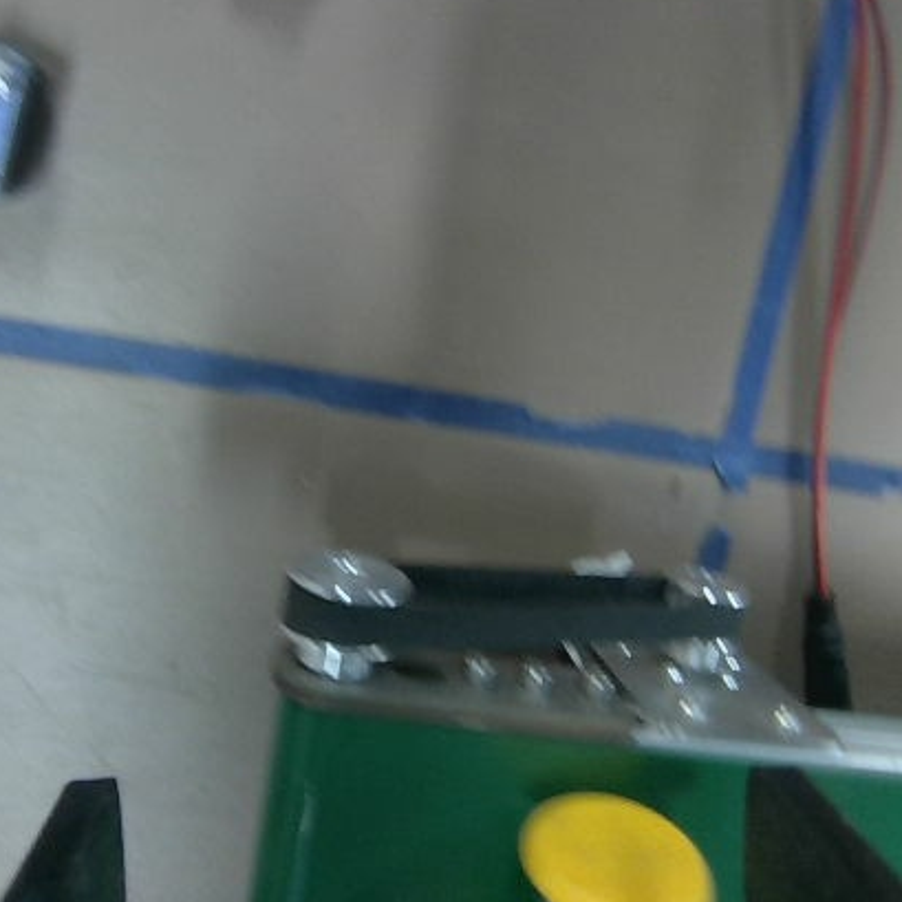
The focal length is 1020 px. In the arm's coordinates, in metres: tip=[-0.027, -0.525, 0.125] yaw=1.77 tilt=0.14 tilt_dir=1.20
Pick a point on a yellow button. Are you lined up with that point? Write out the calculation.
Yellow button: pixel (607, 861)
Going straight down, the gripper lands at: (372, 643)
Gap right in the picture ≈ 0.050 m
Gap up in the picture ≈ -0.050 m
Picture right, in the arm's axes = (cos(yaw), sin(yaw)) = (cos(1.77), sin(1.77)) = (-0.198, 0.980)
Picture up, in the arm's axes = (-sin(yaw), cos(yaw)) = (-0.980, -0.198)
Move = gap right × picture right + gap up × picture up = 0.050 × (-0.198, 0.980) + (-0.050) × (-0.980, -0.198) = (0.039, 0.059) m
New position = tip + move = (-0.027, -0.525) + (0.039, 0.059) = (0.012, -0.466) m
Length of the move = √(0.039² + 0.059²) = 0.071 m
Lined up (within 0.02 m)? 0.071 ≥ 0.02, so no
